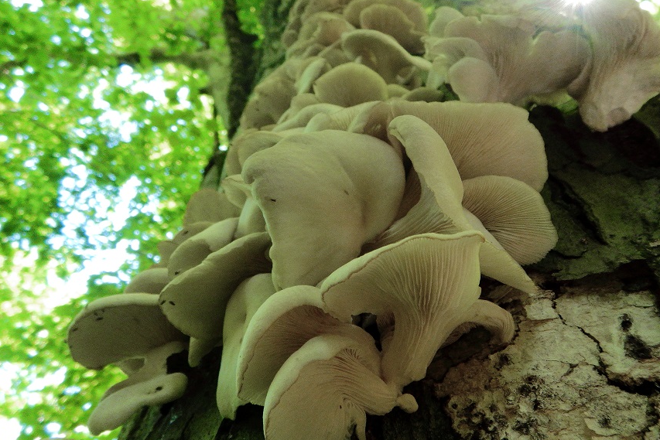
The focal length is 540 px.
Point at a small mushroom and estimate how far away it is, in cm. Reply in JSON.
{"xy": [410, 296], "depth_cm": 25.4}
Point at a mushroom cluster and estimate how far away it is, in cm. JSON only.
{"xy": [356, 225], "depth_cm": 28.8}
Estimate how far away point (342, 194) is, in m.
0.28
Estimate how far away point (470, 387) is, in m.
0.25
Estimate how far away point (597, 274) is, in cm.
26.4
